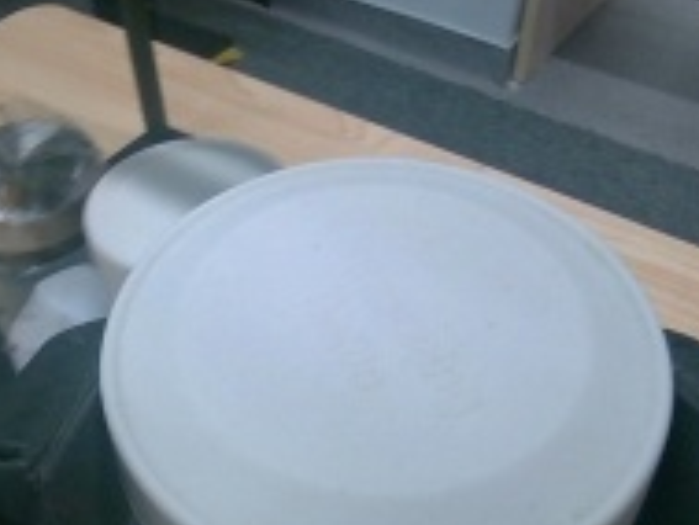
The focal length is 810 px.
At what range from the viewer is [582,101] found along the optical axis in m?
1.77

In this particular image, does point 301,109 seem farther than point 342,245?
Yes

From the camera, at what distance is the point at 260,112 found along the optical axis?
539 mm

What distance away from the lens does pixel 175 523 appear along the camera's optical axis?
6.3cm

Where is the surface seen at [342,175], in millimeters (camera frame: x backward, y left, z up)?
(-92, 1, 10)

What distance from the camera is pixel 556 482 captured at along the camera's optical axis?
0.07m

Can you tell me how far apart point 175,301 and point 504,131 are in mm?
1666

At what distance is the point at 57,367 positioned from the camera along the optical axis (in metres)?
0.08

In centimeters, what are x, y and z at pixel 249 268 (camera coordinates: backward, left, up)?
(-8.1, 1.0, -0.1)

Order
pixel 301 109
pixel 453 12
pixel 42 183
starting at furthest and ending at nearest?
pixel 453 12, pixel 301 109, pixel 42 183

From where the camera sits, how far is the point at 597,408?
0.232 ft

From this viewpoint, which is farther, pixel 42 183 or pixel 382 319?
pixel 42 183

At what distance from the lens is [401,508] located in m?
0.06

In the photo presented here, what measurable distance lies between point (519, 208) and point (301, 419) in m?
0.04

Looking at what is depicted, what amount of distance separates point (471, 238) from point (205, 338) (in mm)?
30

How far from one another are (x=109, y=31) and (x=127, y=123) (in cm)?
13.4

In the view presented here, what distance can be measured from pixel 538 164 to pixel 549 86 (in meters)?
0.29

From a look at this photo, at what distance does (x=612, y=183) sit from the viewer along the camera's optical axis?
1571 millimetres

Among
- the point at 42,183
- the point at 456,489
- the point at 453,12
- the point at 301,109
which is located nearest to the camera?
the point at 456,489

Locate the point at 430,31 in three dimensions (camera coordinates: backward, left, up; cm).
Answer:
(-186.2, -17.9, 51.6)

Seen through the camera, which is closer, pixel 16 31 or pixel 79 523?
pixel 79 523

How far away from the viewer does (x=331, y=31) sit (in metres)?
1.99
